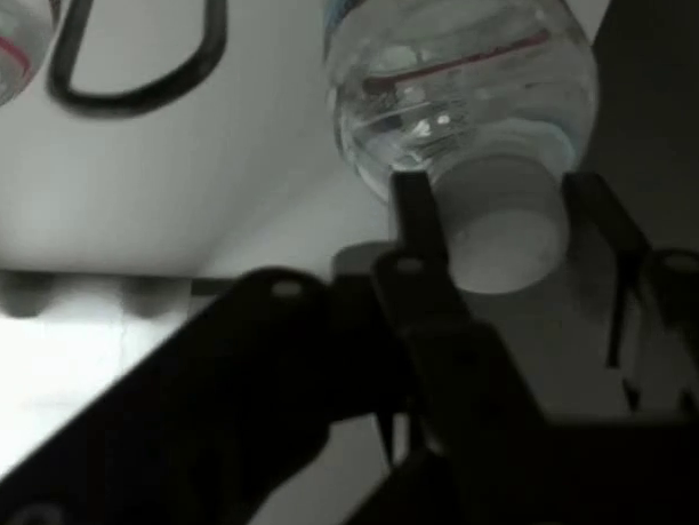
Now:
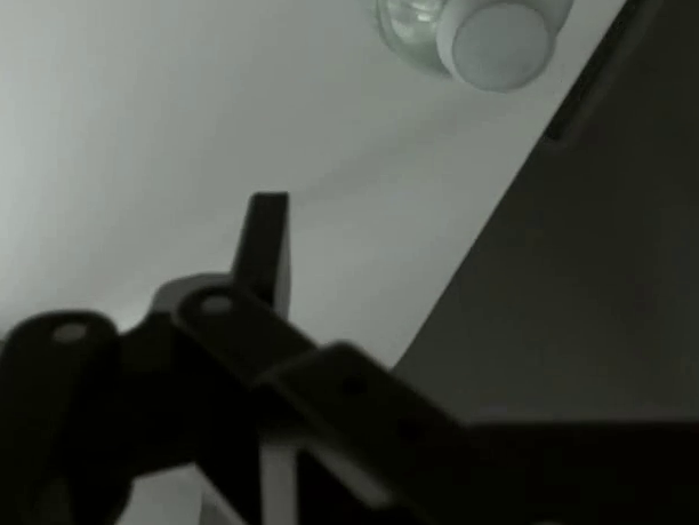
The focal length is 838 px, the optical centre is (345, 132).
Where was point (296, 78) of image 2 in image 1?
out of view
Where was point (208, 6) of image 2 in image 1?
out of view
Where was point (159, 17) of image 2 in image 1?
out of view
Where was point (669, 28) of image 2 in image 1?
out of view
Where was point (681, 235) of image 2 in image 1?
out of view
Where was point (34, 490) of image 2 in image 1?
on the gripper
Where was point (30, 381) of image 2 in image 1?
on the gripper
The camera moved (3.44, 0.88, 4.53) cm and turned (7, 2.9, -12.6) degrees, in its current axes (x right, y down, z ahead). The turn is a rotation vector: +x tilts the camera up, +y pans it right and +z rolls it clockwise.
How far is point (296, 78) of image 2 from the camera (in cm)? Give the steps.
In image 1: out of view, so can't triangulate
Estimated depth ≈ 42.8 cm
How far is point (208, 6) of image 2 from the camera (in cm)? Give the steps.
In image 1: out of view, so can't triangulate
Estimated depth ≈ 40.6 cm
